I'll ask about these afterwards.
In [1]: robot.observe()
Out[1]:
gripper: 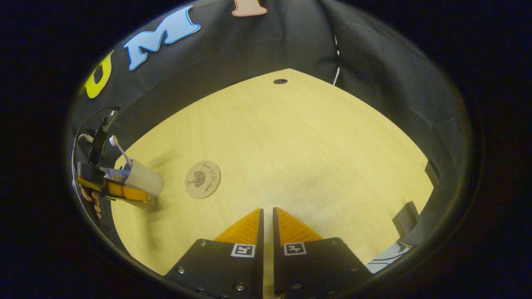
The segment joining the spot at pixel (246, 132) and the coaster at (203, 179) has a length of 15.4 centimetres.
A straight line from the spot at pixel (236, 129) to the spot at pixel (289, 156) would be 15.5 centimetres long.
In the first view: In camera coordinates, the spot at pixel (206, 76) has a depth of 41.1 centimetres.
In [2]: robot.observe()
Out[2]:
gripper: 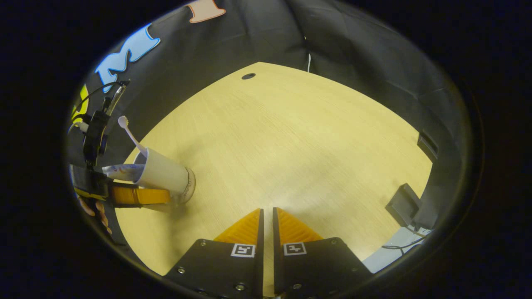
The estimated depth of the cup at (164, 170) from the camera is 16.7 centimetres.
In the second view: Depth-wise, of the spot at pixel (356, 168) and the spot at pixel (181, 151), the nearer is the spot at pixel (356, 168).
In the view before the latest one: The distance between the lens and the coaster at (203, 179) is 24.7 centimetres.
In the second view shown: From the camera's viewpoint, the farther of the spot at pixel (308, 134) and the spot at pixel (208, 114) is the spot at pixel (208, 114).
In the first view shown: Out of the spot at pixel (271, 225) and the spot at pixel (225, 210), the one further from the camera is the spot at pixel (225, 210).
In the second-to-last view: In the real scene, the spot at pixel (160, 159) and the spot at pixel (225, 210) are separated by 29.4 centimetres, point to point.
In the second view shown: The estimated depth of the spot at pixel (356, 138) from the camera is 20.1 centimetres.
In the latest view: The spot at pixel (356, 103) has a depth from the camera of 24.0 centimetres.
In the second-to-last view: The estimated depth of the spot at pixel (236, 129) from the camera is 31.6 centimetres.
